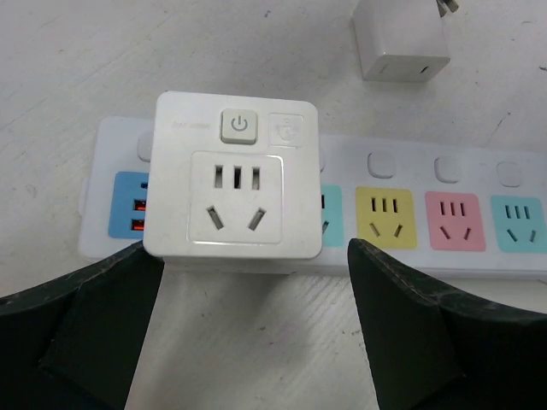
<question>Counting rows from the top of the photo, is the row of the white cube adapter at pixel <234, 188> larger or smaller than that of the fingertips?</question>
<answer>smaller</answer>
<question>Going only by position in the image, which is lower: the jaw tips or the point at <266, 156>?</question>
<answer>the jaw tips</answer>
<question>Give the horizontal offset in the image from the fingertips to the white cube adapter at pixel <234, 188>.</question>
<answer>6 mm to the left</answer>
